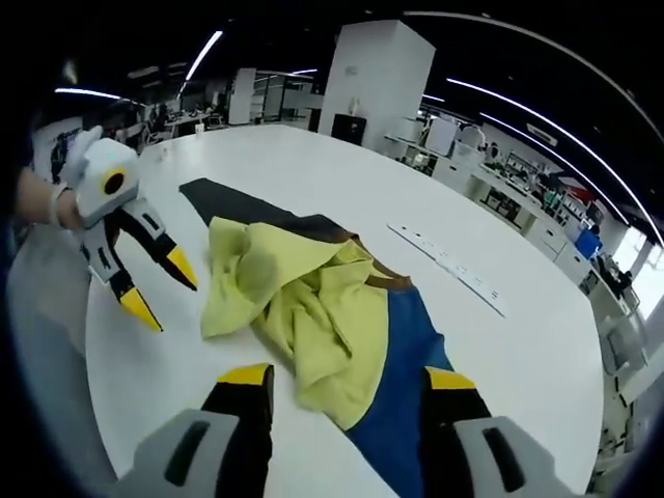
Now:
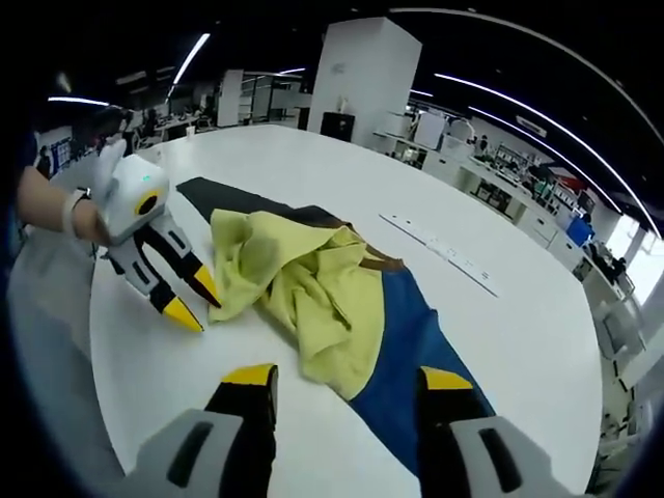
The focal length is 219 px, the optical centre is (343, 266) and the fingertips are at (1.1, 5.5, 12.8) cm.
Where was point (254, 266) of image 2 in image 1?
[252, 282]
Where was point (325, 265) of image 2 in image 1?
[327, 283]
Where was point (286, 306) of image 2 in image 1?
[284, 329]
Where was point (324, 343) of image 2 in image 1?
[322, 372]
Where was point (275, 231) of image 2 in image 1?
[275, 246]
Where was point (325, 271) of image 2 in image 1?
[327, 289]
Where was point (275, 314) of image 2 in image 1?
[272, 337]
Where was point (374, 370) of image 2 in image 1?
[373, 399]
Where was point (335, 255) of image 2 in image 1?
[338, 272]
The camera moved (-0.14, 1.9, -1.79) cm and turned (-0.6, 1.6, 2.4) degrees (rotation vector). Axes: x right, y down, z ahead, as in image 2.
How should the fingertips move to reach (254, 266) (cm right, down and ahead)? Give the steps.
Match in image 1: (252, 282)
Lens distortion: too large to triangulate
Depth ≈ 23.0 cm
Right of the camera ≈ -9.9 cm
Down from the camera ≈ 0.0 cm
Offset = (right, down, depth) - fingertips = (-9.9, 0.0, 23.0) - (1.1, 5.5, 12.8) = (-11.0, -5.5, 10.2) cm
Is that point where the fingertips would close? no
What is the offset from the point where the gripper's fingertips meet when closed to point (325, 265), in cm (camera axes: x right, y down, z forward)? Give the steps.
Match in image 1: (327, 283)
Lens distortion: too large to triangulate
Depth ≈ 27.0 cm
Right of the camera = (x - centre x) × depth / focal length = (325 - 343) × 27.0 / 219 = -2.2 cm
Down from the camera = (y - centre y) × depth / focal length = (265 - 266) × 27.0 / 219 = -0.1 cm
Offset = (right, down, depth) - fingertips = (-2.2, -0.1, 27.0) - (1.1, 5.5, 12.8) = (-3.3, -5.6, 14.2) cm
Is that point where the fingertips would close? no
